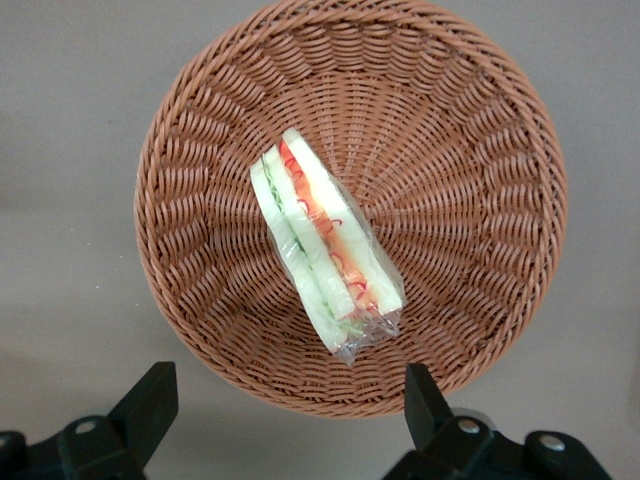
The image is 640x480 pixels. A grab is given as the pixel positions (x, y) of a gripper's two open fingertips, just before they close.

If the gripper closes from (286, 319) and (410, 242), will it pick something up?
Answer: Yes

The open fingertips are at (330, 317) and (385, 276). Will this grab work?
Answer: No

